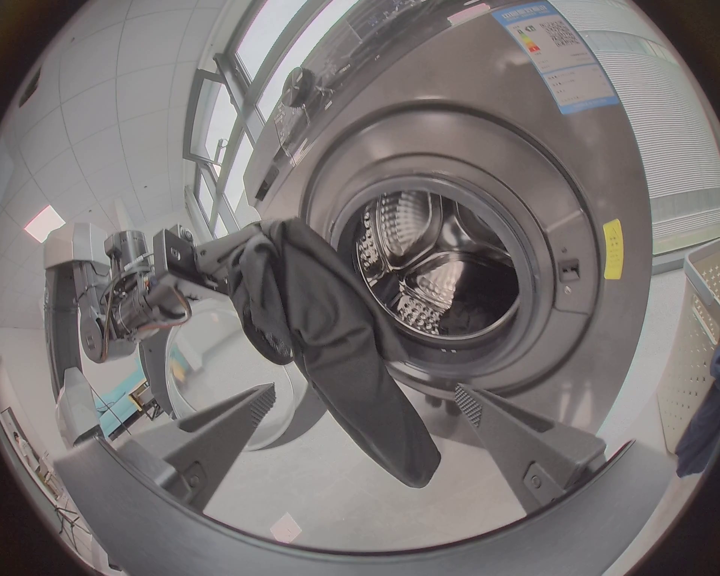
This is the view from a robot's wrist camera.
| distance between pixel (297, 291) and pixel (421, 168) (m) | 0.17 |
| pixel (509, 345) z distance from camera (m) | 0.21 |
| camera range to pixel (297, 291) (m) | 0.15 |
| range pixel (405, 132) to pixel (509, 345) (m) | 0.28 |
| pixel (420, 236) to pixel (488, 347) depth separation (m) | 0.25 |
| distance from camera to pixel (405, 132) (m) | 0.17 |
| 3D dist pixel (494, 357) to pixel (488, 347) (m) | 0.04 |
